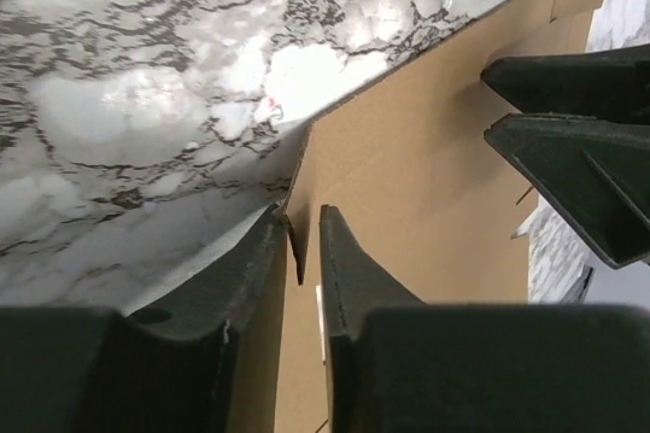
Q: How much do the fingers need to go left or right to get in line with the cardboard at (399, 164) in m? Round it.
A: Estimate: 0.04 meters to the right.
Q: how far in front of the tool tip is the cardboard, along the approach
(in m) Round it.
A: The cardboard: 0.05 meters.
